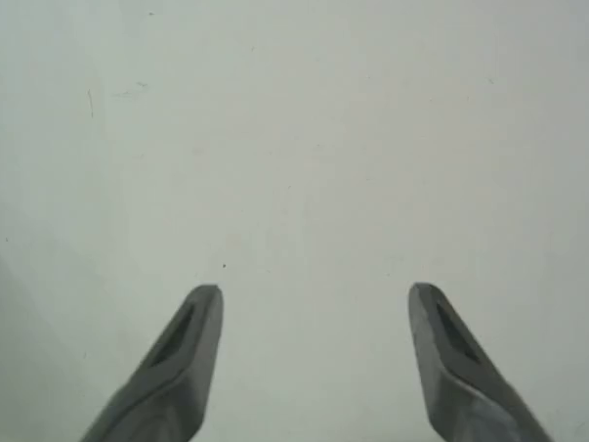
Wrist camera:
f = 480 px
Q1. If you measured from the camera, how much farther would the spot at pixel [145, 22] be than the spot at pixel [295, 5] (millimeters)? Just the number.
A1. 129

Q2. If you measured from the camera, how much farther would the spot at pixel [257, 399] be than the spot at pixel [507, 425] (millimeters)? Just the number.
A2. 794

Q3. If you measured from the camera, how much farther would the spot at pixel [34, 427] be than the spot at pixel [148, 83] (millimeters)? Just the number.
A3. 364

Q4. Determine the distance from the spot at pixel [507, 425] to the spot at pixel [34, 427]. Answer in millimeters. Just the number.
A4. 1401

